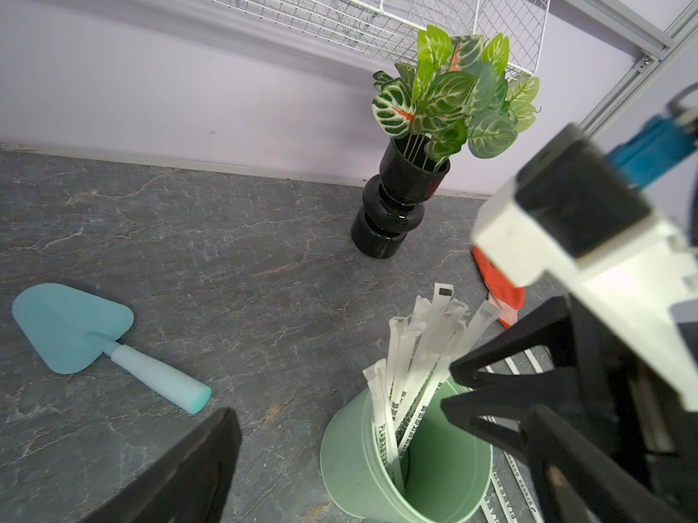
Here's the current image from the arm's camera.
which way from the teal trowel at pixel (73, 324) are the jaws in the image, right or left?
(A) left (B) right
(B)

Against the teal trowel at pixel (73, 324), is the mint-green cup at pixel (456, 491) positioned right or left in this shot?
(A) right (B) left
(A)

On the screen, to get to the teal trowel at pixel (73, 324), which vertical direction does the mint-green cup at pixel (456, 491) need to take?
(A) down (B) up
(B)

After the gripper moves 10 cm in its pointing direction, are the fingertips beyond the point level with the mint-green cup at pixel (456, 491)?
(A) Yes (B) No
(A)

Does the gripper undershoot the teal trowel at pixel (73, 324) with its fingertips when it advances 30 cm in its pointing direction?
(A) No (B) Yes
(A)

